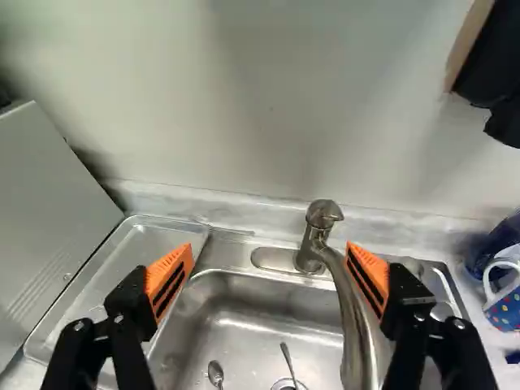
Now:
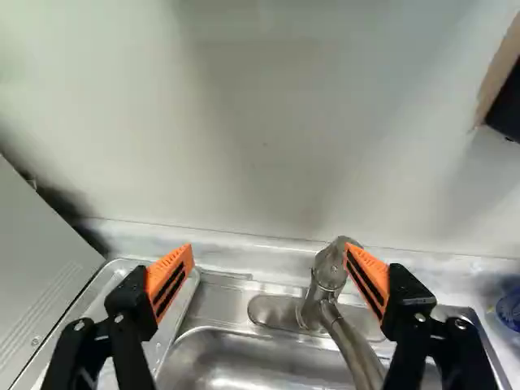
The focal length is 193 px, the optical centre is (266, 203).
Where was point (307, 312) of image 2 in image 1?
[302, 255]
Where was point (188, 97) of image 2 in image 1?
[209, 63]
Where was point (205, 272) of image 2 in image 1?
[213, 229]
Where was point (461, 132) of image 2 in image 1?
[433, 99]
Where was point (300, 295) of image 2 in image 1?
[296, 247]
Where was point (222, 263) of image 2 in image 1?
[228, 221]
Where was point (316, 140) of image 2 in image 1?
[314, 105]
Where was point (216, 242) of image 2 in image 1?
[224, 201]
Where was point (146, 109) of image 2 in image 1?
[172, 73]
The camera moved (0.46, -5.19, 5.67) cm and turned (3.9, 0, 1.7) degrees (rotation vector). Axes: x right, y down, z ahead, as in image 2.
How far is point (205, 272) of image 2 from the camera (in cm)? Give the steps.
Match in image 1: (213, 229)
Lens distortion: small
Corrected for the turn = (213, 229) rotated by (-3.9, 0, -1.7) degrees = (213, 244)
Disparity in y = 244 - 272 = -28 px
Pixels from centre = 244 - 203 = 41 px
Depth = (focal length * move down - pixels from centre * move ahead) / disparity = (193 * (-5.19) - 41 * 5.67) / (-28) = (-1001.67 - 232.47) / (-28) = -1234.14 / (-28) = 44.1 cm
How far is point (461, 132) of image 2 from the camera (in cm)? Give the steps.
Match in image 1: (433, 99)
Lens distortion: too large to triangulate
Depth: about 21.0 cm
